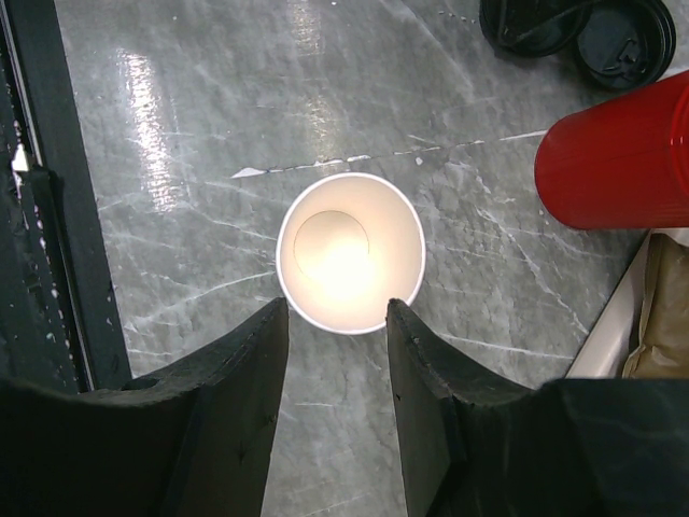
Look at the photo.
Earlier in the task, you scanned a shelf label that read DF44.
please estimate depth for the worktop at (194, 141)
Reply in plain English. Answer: Close to 32.5 centimeters.
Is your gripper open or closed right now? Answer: It is open.
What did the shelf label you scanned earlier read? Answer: It read DF44.
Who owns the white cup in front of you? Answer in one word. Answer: Unknown
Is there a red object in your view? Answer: Yes, there is a red object at the right side of the view.
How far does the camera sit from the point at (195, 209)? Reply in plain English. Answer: Around 32.8 centimeters.
